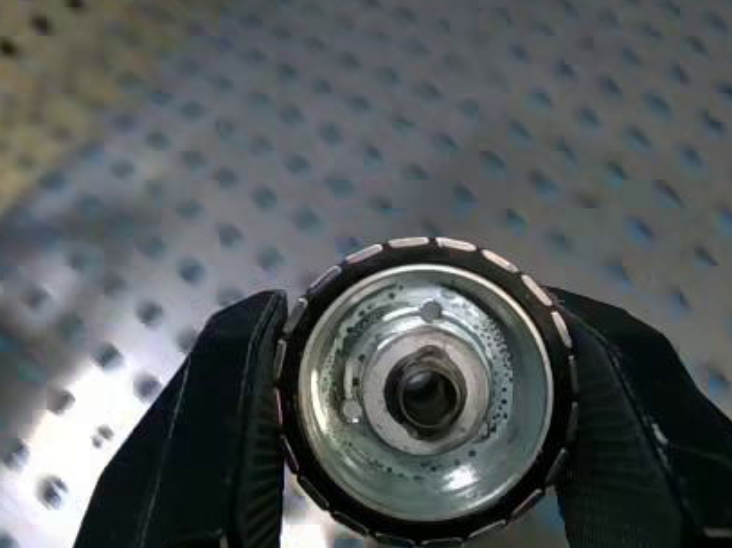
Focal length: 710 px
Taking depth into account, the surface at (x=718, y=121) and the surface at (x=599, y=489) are 149 millimetres apart.
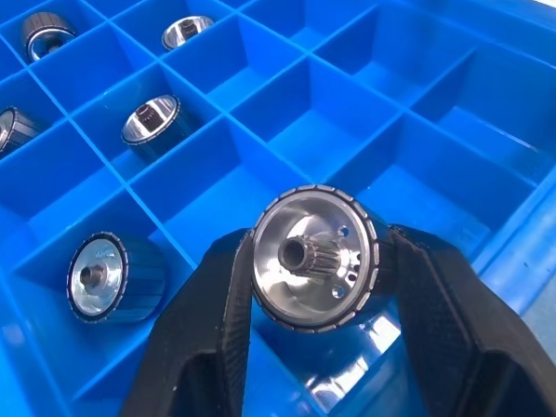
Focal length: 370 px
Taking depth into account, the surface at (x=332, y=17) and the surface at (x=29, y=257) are 196 millimetres apart.
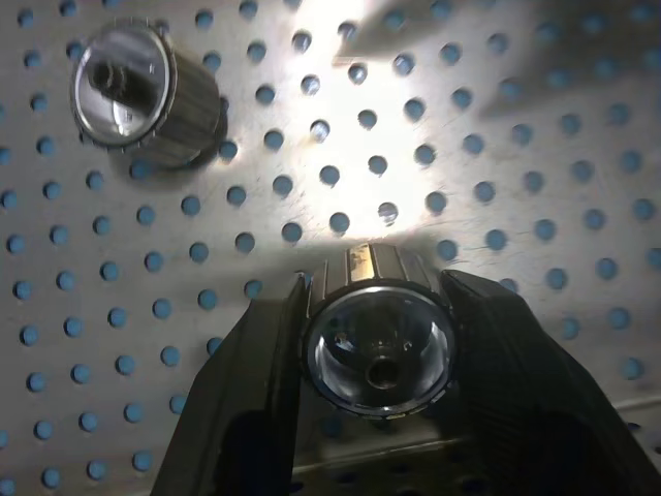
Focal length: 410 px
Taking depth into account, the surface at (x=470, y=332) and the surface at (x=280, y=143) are 80 millimetres apart.
